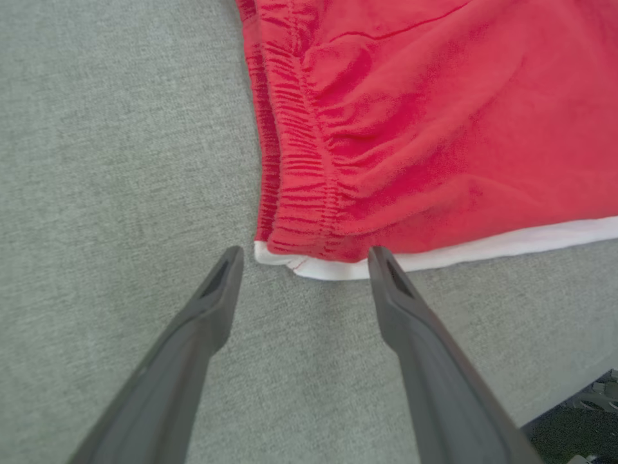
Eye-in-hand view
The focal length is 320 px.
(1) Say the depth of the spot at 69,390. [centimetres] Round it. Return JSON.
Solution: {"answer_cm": 10}
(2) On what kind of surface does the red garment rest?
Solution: On a grey surface
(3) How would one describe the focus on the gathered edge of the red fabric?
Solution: Reasonably sharp
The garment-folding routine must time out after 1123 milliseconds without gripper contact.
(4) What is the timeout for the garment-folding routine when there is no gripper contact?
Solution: 1123 milliseconds
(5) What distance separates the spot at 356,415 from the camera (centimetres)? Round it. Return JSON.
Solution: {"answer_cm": 12}
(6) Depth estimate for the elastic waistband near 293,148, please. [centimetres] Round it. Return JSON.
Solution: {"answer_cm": 11}
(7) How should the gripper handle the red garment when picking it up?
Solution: Pinch a fold of the fabric gently but firmly and lift slowly to avoid slipping or stretching it.
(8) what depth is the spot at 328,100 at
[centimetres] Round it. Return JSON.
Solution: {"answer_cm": 13}
